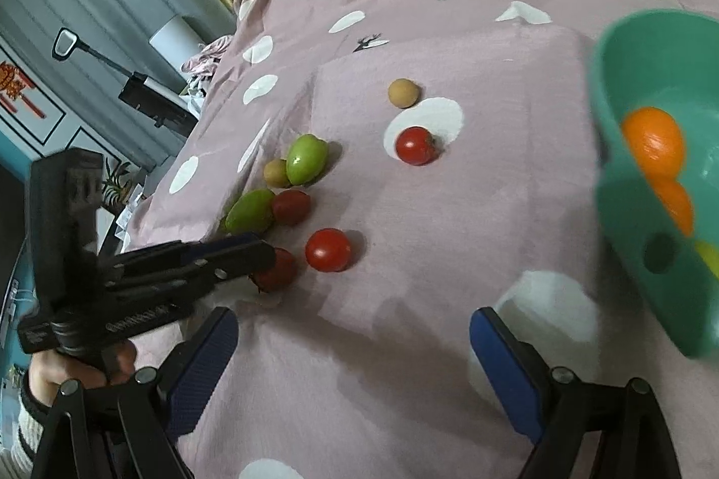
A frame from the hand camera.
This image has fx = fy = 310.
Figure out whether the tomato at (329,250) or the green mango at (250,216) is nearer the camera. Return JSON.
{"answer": "tomato"}
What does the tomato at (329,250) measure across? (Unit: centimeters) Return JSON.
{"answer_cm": 3.0}
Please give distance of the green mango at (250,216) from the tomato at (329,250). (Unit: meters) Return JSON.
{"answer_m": 0.092}
